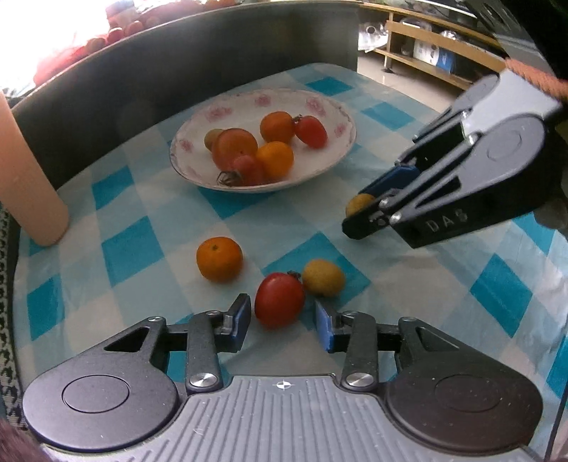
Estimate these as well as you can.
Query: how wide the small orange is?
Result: 3.1 centimeters
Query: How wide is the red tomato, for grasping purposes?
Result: 2.6 centimeters
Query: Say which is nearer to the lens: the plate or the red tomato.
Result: The red tomato
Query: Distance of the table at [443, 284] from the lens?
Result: 16.3 centimeters
